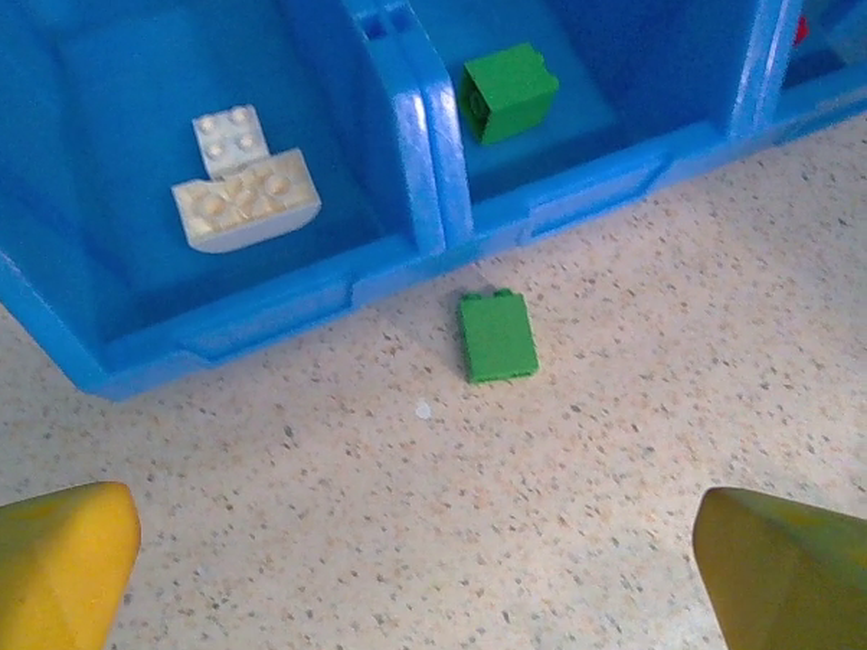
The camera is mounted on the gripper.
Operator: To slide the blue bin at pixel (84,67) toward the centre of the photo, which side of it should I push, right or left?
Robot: left
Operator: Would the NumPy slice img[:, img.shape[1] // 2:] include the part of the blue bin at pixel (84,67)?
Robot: no
